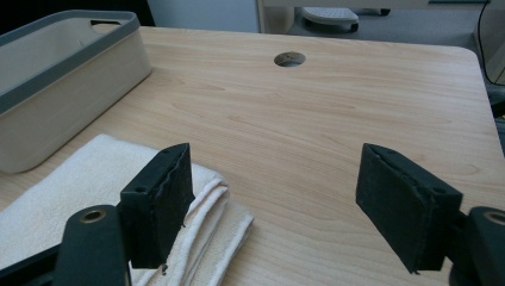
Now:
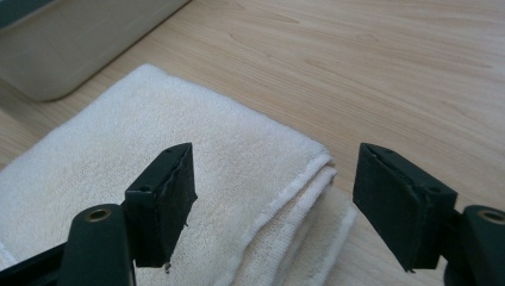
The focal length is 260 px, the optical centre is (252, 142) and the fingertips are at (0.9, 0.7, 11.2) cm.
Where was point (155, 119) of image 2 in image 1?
[105, 171]
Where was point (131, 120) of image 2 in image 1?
[88, 174]
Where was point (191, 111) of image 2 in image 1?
[131, 162]
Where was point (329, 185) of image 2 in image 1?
[224, 198]
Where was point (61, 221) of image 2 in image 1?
[34, 248]
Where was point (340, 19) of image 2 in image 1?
[254, 84]
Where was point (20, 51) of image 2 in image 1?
[3, 135]
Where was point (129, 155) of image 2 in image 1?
[86, 197]
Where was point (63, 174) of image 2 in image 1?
[36, 216]
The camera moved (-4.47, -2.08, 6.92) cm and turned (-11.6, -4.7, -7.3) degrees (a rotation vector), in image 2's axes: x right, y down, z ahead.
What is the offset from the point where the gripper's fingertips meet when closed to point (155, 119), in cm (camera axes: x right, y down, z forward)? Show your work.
Same point in image 1: (105, 171)
Lens distortion: small
Without the rotation = (105, 171) rotated by (11.6, 4.7, 7.3) degrees = (132, 101)
Shift in x = 132 - 155 = -23 px
Pixels from centre = 132 - 252 = -120 px
Depth = (focal length * move right - pixels from centre * move ahead) / shift = (260 * (-4.47) - (-120) * 6.92) / (-23) = (-1162.2 - (-830.4)) / (-23) = -331.8 / (-23) = 14.4 cm
Right of the camera = (x - centre x) * depth / focal length = (155 - 252) * 14.4 / 260 = -5.4 cm
Down from the camera = (y - centre y) * depth / focal length = (119 - 142) * 14.4 / 260 = -1.3 cm
From the fingertips = (right, down, depth) - fingertips = (-5.4, -1.3, 14.4) - (0.9, 0.7, 11.2) = (-6.3, -2.0, 3.2) cm
Would closing now pinch that exact spot? no
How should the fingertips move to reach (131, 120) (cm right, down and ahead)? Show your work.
Same point in image 1: (88, 174)
Lens distortion: small
Without the rotation = (88, 174) rotated by (11.6, 4.7, 7.3) degrees = (117, 102)
Shift in y = 102 - 120 = -18 px
Pixels from centre = 102 - 142 = -40 px
Depth = (focal length * move down - pixels from centre * move ahead) / shift = (260 * (-2.08) - (-40) * 6.92) / (-18) = (-540.8 - (-276.8)) / (-18) = -264 / (-18) = 14.7 cm
Right of the camera = (x - centre x) * depth / focal length = (131 - 252) * 14.7 / 260 = -6.8 cm
Down from the camera = (y - centre y) * depth / focal length = (120 - 142) * 14.7 / 260 = -1.2 cm
From the fingertips = (right, down, depth) - fingertips = (-6.8, -1.2, 14.7) - (0.9, 0.7, 11.2) = (-7.7, -1.9, 3.5) cm
Would closing now pinch that exact spot? no
